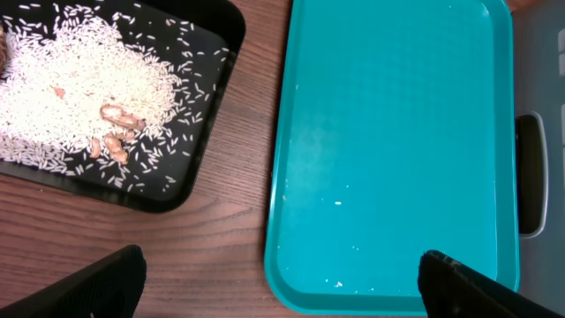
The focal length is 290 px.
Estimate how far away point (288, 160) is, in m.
0.280
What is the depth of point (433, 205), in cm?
32.2
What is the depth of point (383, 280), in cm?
29.2
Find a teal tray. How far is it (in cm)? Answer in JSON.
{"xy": [395, 179], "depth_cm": 31.2}
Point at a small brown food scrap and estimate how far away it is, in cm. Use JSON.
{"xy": [112, 113], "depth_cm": 23.4}
